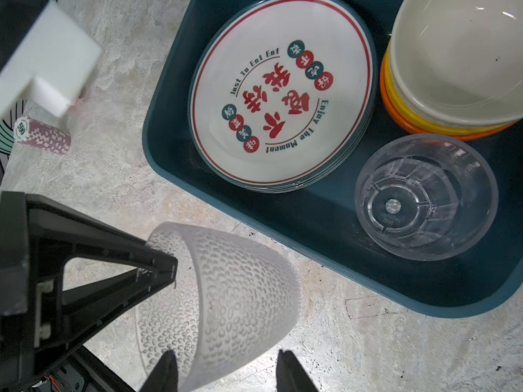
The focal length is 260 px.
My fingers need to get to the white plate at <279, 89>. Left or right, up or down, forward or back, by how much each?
63 mm to the right / 71 mm up / 257 mm forward.
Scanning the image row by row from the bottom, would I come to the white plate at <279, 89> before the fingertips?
No.
